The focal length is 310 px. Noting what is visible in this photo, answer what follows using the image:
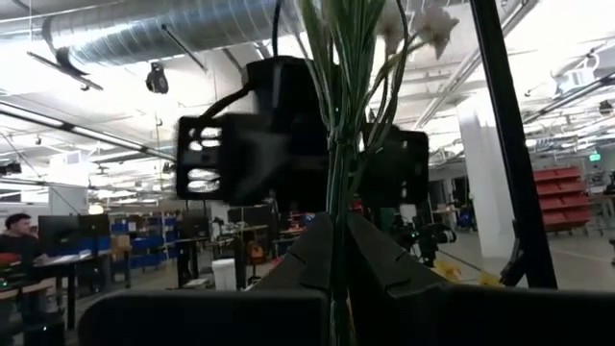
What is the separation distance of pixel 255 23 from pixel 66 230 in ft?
11.751

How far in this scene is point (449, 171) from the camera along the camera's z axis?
5.018 m

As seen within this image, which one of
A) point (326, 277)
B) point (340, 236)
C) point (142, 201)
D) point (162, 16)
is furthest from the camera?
point (142, 201)

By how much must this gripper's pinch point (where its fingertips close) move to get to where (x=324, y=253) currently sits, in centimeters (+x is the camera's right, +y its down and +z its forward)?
(-0.7, -0.1, -3.6)

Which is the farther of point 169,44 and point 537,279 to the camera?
point 169,44

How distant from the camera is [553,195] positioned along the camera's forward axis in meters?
4.767

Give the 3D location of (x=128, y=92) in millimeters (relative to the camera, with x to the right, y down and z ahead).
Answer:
(-2169, -992, 3697)

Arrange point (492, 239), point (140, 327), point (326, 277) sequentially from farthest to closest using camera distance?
1. point (492, 239)
2. point (326, 277)
3. point (140, 327)

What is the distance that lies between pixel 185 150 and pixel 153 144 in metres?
5.244

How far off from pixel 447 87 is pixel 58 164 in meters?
5.746

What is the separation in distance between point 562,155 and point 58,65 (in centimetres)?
656.8

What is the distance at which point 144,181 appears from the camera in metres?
5.089

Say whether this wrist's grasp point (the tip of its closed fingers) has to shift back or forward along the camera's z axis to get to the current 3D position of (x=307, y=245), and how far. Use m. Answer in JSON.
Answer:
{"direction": "back", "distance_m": 0.032}

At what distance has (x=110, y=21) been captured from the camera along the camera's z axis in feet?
8.267

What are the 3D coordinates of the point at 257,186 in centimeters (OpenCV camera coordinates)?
(-3.1, 0.7, 18.7)

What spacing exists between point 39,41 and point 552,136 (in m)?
6.532

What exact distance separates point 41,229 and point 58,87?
166.1 cm

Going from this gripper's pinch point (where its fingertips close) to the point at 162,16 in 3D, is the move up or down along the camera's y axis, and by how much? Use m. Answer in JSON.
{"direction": "up", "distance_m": 1.276}

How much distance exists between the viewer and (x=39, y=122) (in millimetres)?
3407

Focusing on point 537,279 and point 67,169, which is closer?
point 537,279

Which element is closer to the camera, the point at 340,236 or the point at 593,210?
the point at 340,236

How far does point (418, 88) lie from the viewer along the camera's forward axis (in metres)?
4.514

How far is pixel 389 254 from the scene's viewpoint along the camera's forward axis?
0.074 m

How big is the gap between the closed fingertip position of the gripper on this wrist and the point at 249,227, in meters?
4.907

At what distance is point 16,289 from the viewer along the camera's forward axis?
116.09 inches

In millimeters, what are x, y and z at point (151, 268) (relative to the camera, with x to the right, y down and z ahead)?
(-2644, 1554, 5171)

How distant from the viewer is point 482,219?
14.390ft
